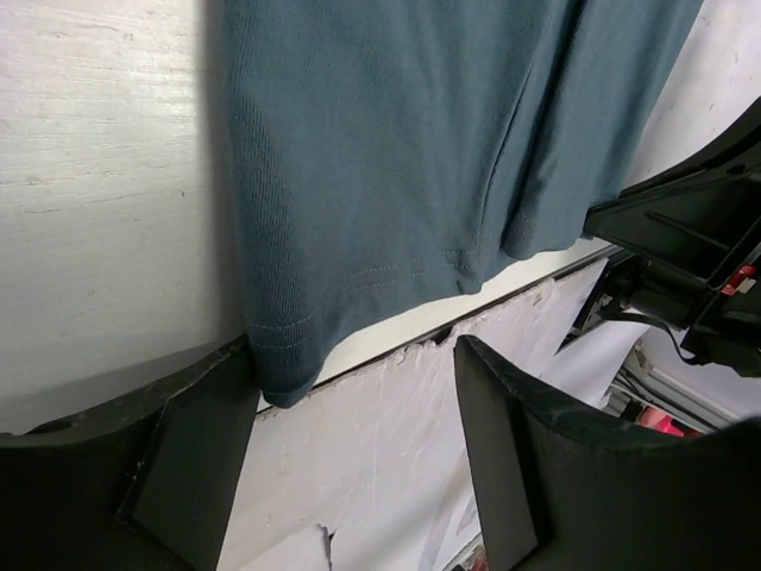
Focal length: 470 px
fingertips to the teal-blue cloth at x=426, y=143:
7.0 centimeters
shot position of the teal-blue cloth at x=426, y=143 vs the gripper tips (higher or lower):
higher
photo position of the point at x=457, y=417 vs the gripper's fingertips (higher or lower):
lower
